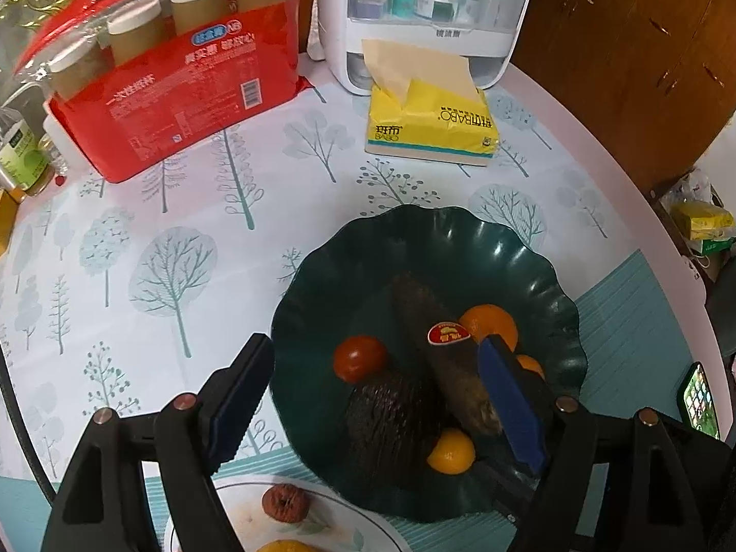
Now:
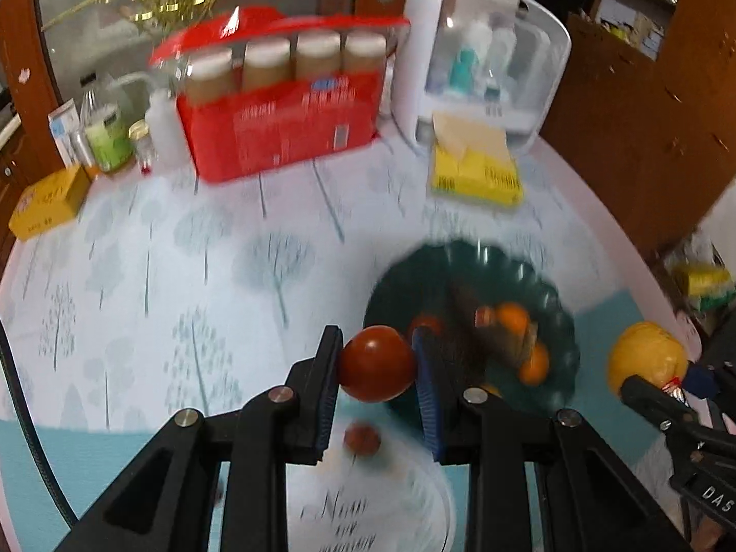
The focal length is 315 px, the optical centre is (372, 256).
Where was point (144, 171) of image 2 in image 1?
[58, 181]
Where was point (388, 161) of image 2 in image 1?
[315, 113]
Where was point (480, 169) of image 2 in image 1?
[433, 107]
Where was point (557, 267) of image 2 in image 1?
[552, 232]
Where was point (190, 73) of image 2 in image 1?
[53, 64]
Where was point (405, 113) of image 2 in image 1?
[333, 52]
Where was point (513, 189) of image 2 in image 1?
[483, 130]
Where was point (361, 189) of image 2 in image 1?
[279, 155]
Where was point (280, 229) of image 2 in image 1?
[180, 226]
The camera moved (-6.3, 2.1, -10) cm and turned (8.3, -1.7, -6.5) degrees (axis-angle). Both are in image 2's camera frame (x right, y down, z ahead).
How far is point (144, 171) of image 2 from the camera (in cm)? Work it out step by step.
In image 1: (58, 181)
Lens distortion: too large to triangulate
Depth ≈ 40.6 cm
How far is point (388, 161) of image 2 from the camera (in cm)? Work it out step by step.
In image 1: (315, 113)
Lens distortion: too large to triangulate
Depth ≈ 47.1 cm
